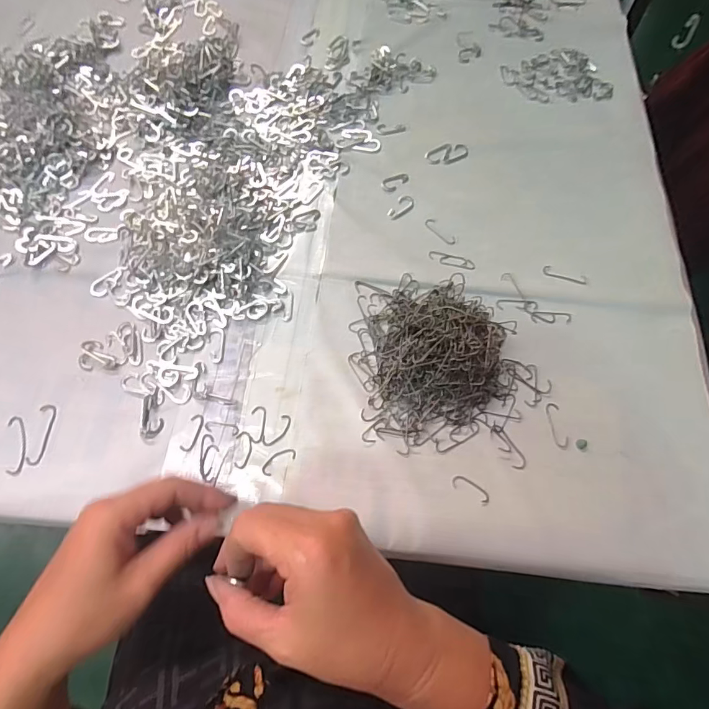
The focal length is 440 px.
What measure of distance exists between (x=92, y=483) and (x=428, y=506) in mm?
294

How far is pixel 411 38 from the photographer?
0.626 meters

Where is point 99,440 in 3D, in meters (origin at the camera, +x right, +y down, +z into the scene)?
(-0.229, 0.077, 0.398)

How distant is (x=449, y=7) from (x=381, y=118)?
0.816ft

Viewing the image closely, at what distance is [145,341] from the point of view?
0.436 m

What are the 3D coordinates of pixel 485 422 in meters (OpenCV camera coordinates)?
(0.122, 0.064, 0.413)

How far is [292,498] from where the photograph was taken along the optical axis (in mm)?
383

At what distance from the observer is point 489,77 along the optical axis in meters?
0.603

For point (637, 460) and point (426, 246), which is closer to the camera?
point (637, 460)

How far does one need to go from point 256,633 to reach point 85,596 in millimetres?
93

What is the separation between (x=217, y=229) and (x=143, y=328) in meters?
0.124

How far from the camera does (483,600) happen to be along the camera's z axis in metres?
1.074

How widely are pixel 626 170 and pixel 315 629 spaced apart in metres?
0.589

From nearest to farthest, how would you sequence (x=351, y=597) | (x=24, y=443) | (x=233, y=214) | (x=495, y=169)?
1. (x=351, y=597)
2. (x=24, y=443)
3. (x=233, y=214)
4. (x=495, y=169)

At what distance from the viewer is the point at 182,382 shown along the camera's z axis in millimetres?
419

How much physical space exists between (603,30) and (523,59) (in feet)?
0.468

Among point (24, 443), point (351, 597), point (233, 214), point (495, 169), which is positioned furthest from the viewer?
point (495, 169)

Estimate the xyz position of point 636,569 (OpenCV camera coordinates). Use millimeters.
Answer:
(234, 179, 367)

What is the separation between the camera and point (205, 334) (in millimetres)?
438

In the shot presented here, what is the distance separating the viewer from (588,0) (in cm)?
66.8

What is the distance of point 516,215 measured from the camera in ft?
1.681

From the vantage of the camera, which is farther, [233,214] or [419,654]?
[233,214]

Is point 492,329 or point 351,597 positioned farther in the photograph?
point 492,329
